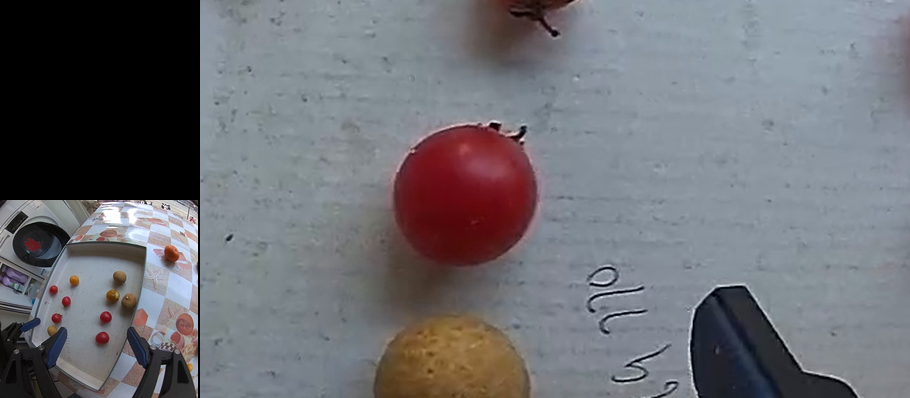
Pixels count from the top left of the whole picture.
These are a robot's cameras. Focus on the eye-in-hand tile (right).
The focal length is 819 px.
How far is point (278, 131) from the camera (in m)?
0.15
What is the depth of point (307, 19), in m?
0.15
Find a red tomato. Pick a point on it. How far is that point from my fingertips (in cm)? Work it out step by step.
Where the fingertips would meet: at (439, 293), depth: about 13.1 cm
Red tomato: at (464, 195), depth: about 12.3 cm
Ahead = object depth - fingertip depth = 12.3 - 13.1 = -0.8 cm
Right of the fingertips: about 0.4 cm
Down from the fingertips: about -1.7 cm
Straight-line distance = sqrt(ahead^2 + right^2 + down^2) = sqrt((-0.8)^2 + 0.4^2 + (-1.7)^2) = 1.9 cm
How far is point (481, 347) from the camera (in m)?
0.12
